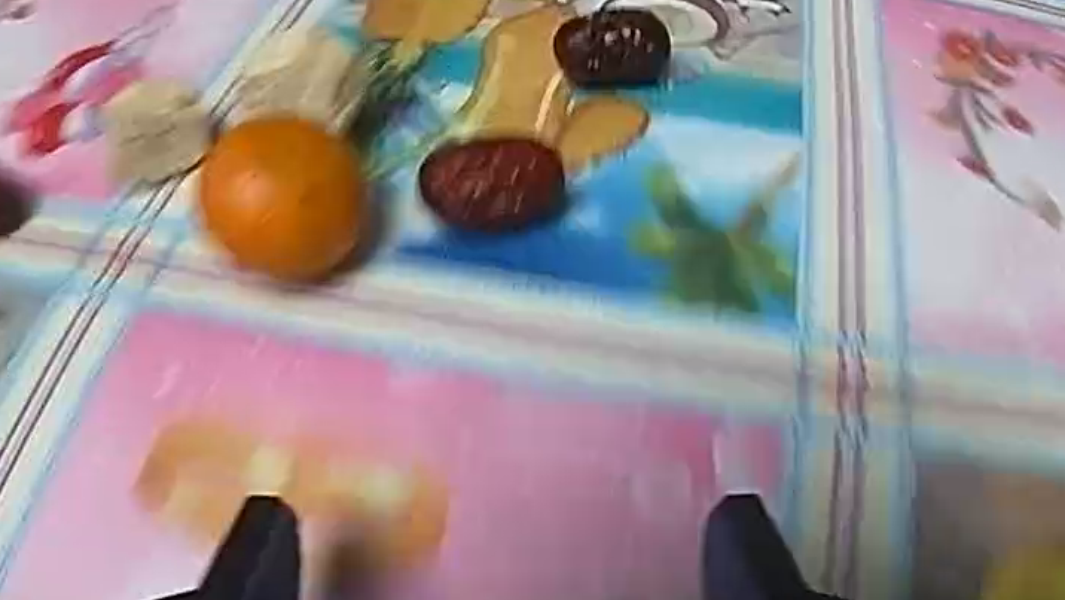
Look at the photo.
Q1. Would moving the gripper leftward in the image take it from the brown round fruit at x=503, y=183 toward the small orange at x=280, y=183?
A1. Yes.

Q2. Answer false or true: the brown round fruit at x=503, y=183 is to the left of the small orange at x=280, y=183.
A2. False.

